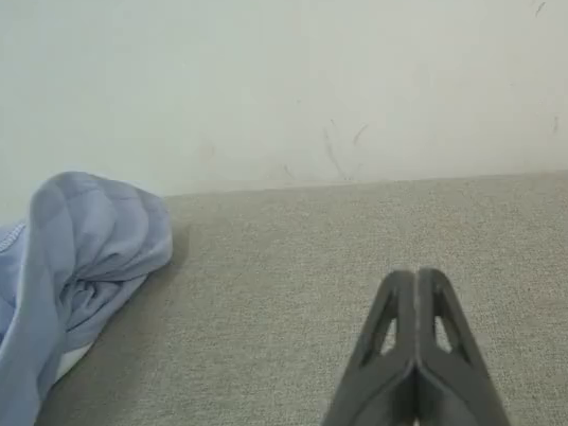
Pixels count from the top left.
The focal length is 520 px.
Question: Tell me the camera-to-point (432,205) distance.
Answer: About 41.6 cm

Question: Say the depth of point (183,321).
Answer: About 35.7 cm

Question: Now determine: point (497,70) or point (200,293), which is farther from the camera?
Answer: Point (497,70)

